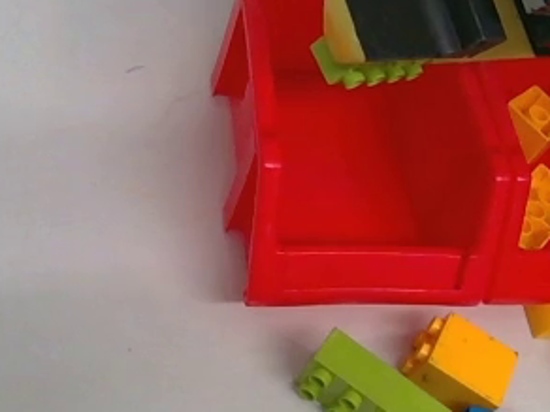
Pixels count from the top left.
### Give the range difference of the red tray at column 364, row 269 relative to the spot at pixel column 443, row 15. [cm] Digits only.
8.4

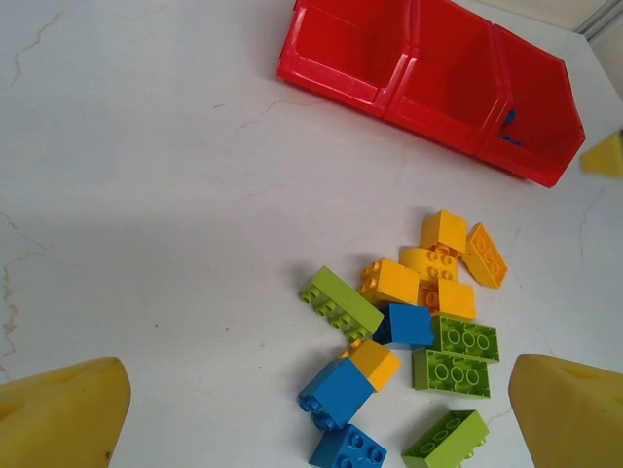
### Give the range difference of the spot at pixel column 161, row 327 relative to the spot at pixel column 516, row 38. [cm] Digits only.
-21.0

